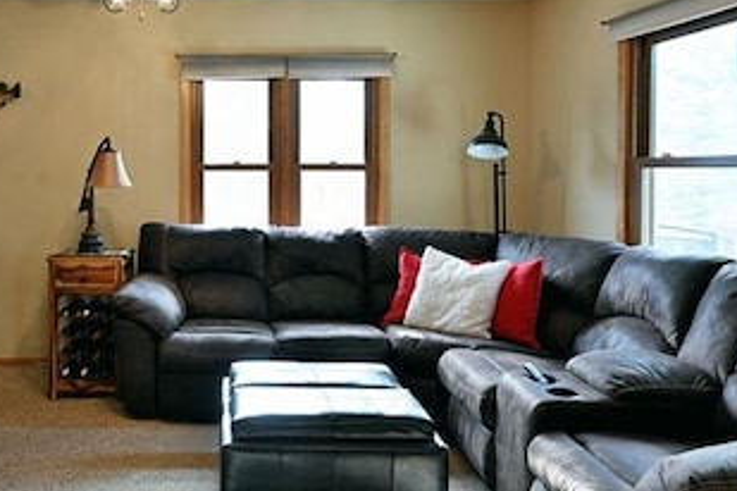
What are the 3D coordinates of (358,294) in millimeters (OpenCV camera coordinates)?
(-87, 288, 4485)

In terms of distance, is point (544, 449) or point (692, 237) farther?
point (692, 237)

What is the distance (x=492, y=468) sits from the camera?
310 centimetres

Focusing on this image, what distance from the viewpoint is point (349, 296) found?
446 cm

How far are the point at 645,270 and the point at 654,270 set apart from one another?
2.3 inches

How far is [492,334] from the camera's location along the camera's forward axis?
3978 millimetres

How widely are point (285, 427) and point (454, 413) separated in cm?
119

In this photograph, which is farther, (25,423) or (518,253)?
(518,253)

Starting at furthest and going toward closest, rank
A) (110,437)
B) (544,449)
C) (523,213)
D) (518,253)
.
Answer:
1. (523,213)
2. (518,253)
3. (110,437)
4. (544,449)

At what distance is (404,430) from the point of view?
8.80ft

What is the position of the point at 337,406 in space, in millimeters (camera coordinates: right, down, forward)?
(-132, 579, 2702)

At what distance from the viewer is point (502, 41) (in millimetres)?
5087

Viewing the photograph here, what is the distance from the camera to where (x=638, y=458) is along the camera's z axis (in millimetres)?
2388

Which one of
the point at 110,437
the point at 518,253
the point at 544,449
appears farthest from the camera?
the point at 518,253

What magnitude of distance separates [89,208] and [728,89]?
11.5 ft

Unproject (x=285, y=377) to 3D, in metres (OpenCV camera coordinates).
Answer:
(-0.37, 0.55, 3.07)

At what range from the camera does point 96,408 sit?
3874 millimetres

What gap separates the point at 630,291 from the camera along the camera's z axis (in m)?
3.41

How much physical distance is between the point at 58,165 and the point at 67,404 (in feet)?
5.27

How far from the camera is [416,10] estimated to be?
4933mm

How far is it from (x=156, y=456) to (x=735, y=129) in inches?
117

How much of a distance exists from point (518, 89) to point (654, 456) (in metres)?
3.22
